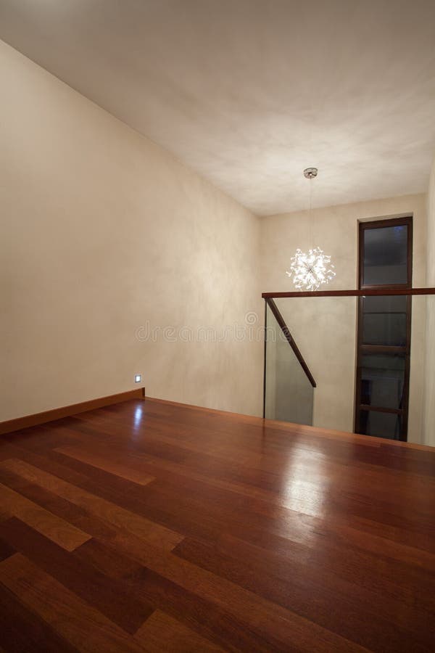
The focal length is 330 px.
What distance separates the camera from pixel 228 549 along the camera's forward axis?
1.05 metres

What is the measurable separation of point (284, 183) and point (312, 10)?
7.55 feet

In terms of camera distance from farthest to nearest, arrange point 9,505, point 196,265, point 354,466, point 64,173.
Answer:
point 196,265, point 64,173, point 354,466, point 9,505

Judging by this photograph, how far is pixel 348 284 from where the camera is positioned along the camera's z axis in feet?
15.4

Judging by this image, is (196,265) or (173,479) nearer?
(173,479)

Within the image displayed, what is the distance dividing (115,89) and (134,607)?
2938mm

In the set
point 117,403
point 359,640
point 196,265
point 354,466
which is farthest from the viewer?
point 196,265

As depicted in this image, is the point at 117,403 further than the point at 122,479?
Yes

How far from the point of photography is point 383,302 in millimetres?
2904

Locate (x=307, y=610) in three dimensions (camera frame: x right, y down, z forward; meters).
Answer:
(0.23, 0.73, 0.83)

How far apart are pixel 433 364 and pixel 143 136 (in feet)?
11.2

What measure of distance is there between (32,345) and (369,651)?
7.13 ft

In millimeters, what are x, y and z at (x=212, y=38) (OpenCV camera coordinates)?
(-32, -1712, 1932)

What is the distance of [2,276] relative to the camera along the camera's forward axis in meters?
1.96

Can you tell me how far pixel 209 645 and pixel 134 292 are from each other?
2484 mm

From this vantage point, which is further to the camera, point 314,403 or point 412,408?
point 314,403

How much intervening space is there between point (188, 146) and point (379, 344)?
8.92ft

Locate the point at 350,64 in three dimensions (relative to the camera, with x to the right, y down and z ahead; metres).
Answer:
(0.86, -1.69, 2.11)

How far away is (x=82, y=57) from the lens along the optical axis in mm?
2086

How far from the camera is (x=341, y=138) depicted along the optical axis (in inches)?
117

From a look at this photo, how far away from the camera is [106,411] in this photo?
2533 mm

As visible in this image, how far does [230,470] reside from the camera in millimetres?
1597

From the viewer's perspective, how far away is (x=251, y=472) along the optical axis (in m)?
1.57
